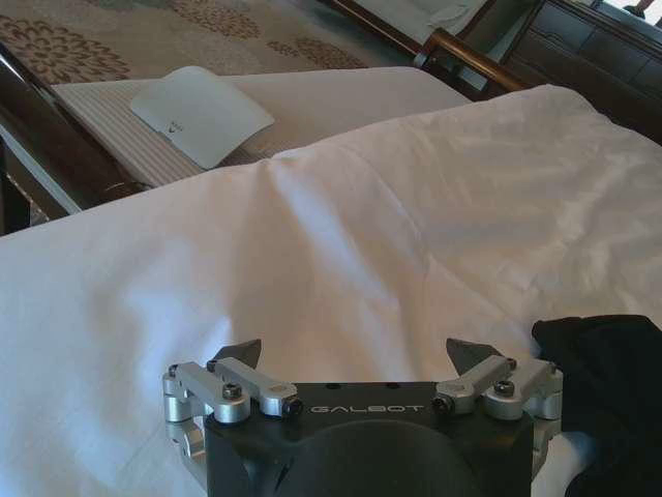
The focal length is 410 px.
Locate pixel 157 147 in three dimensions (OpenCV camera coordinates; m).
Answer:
(-0.271, -0.163, 0.625)

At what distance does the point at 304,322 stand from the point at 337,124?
755 millimetres

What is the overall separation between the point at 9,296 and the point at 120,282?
0.158ft

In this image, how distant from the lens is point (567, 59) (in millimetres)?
2563

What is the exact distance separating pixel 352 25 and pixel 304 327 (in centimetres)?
376.5

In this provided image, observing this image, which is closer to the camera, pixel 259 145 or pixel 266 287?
pixel 266 287

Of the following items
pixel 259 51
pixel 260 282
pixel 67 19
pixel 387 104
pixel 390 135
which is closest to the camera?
pixel 260 282

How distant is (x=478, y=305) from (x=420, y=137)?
23.9cm

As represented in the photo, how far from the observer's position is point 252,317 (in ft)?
0.78

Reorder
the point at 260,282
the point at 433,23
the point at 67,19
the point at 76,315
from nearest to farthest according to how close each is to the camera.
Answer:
the point at 76,315 → the point at 260,282 → the point at 67,19 → the point at 433,23

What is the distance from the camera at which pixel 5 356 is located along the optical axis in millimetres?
182

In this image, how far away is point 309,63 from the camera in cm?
244.9

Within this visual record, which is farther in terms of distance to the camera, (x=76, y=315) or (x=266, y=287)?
(x=266, y=287)

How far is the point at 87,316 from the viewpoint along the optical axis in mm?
204

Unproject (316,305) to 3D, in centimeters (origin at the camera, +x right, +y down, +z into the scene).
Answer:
(-1.2, 3.5, 27.5)

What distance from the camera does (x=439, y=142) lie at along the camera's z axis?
0.52 m

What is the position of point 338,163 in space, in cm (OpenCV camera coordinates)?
(0.5, -8.3, 37.5)

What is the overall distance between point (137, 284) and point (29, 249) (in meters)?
0.06

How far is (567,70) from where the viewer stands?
2.58 metres

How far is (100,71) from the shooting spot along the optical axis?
5.116ft

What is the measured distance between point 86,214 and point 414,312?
234 millimetres

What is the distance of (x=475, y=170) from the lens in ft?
1.77

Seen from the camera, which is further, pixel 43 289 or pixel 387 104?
pixel 387 104
